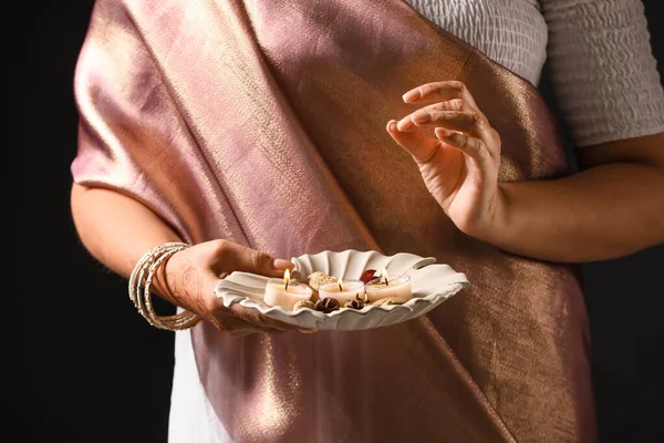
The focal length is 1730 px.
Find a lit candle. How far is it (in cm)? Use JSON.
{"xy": [286, 291], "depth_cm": 139.0}
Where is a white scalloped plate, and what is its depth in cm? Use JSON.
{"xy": [352, 267], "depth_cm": 149.0}
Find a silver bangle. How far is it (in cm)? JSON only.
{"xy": [145, 291], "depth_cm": 155.2}
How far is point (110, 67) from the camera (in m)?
1.653
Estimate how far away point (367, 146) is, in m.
1.586
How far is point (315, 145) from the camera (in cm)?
159.8
